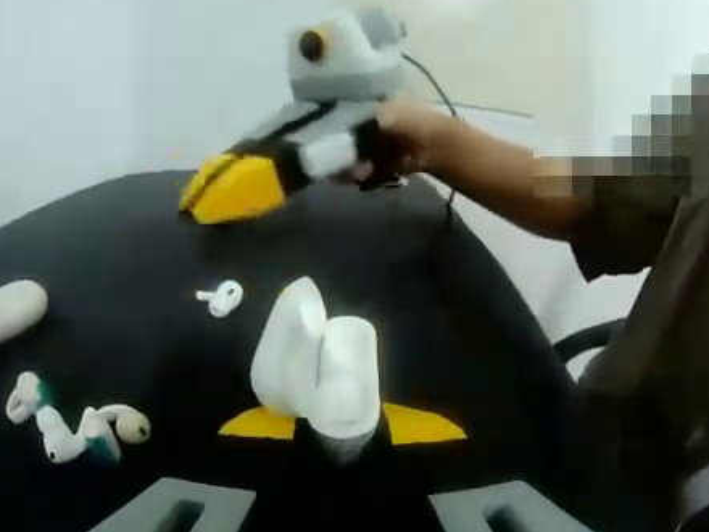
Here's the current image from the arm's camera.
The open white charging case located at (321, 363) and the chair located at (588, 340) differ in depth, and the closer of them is the open white charging case.
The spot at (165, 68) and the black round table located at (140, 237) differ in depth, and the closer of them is the black round table located at (140, 237).
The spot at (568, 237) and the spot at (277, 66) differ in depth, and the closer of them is the spot at (568, 237).
